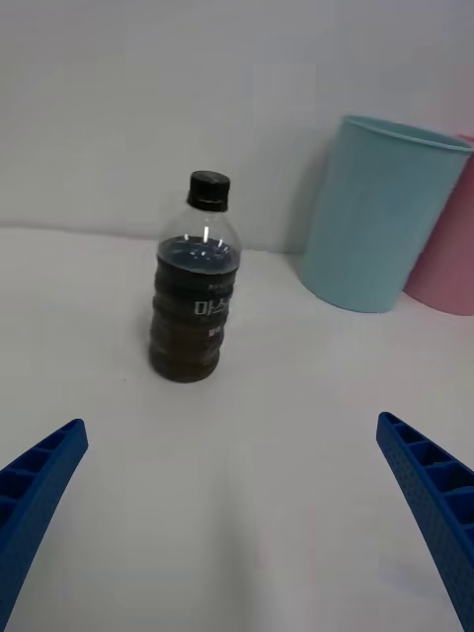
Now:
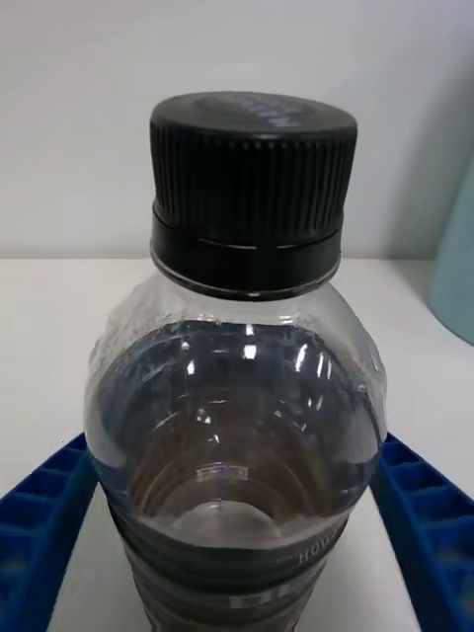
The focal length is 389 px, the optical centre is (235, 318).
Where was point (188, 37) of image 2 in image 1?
[172, 115]
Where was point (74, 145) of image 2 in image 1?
[96, 164]
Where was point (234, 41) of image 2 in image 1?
[198, 121]
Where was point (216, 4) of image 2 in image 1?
[190, 102]
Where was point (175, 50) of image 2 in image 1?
[164, 121]
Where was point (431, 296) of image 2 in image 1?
[300, 273]
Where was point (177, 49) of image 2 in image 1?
[166, 121]
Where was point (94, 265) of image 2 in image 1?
[96, 240]
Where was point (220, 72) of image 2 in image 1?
[189, 135]
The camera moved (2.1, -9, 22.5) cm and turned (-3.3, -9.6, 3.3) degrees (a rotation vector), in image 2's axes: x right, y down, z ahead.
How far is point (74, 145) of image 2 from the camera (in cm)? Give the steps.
Same point in image 1: (96, 164)
Lens distortion: small
Without the rotation = (96, 164) rotated by (3.3, 9.6, -3.3) degrees = (155, 152)
Shift in x = 155 - 74 = 81 px
Pixels from centre = 155 - 235 = -80 px
Depth = (focal length · move right - pixels from centre · move ahead) / shift = (389 · 2.1 - (-80) · 22.5) / 81 = (816.9 - (-1800)) / 81 = 2616.9 / 81 = 32.3 cm
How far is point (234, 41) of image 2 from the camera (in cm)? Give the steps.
Same point in image 1: (198, 121)
Lens distortion: small
Without the rotation = (198, 121) rotated by (3.3, 9.6, -3.3) degrees = (251, 94)
Shift in y = 94 - 41 = 53 px
Pixels from centre = 94 - 318 = -224 px
Depth = (focal length · move down - pixels from centre · move ahead) / shift = (389 · (-9) - (-224) · 22.5) / 53 = (-3501 - (-5040)) / 53 = 1539 / 53 = 29.0 cm
